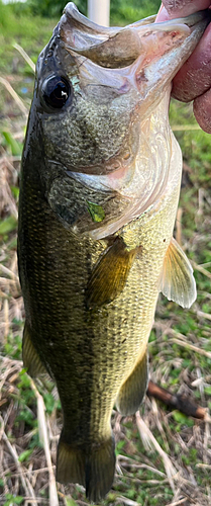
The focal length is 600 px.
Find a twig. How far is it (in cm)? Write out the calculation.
Location: (155, 444)
Edge pixels: (135, 414), (174, 492)
Size in pixels = sqrt((174 - 135)**2 + (492 - 414)**2) = 87 px
True size ~ 9.9 cm
Distance = focal length * true size / size in pixels = 600 * 9.9 / 87 = 68.3 cm
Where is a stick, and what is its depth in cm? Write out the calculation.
Location: (176, 401)
Edge pixels: (147, 388), (205, 416)
Size in pixels = sqrt((205 - 147)**2 + (416 - 388)**2) = 64 px
True size ~ 7.5 cm
Distance = focal length * true size / size in pixels = 600 * 7.5 / 64 = 70.3 cm
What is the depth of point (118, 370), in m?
0.521
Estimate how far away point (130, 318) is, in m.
0.492
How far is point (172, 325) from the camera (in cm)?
79.5
